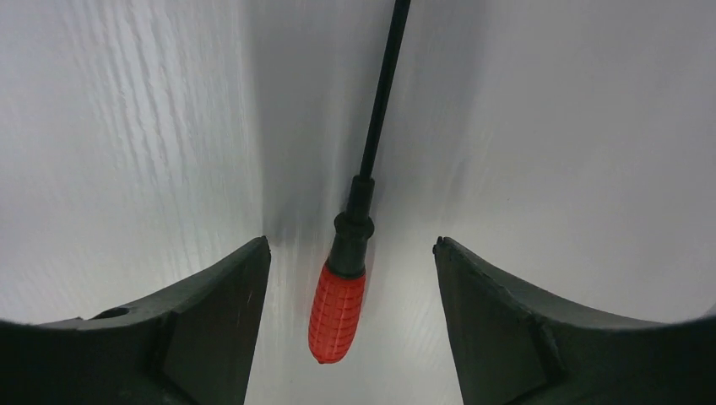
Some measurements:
- Could you tell me how far apart point (x=243, y=234) and point (x=425, y=246) really are?
- 8.2 centimetres or so.
- Which one is less deep in the scene, point (x=235, y=121) or point (x=425, y=246)?
- Going with point (x=235, y=121).
- What's the camera's distance to point (x=122, y=295)?
- Roughly 16.3 centimetres from the viewpoint.
- If you measured straight from point (x=235, y=121) to point (x=346, y=113) with a ruler, what would you get?
- ~3.8 centimetres
- Please compute the straight-line distance between point (x=210, y=202) and point (x=235, y=95).
- About 4.4 centimetres.
- whether point (x=235, y=95) is farther from the viewer than point (x=243, y=234)
True or false?
- False
- How far off is point (x=210, y=202) from whoever took this picture?
- 14.1 centimetres or so.
- Find the distance between point (x=346, y=113) and the camera.
- It's roughly 12.8 centimetres from the lens.
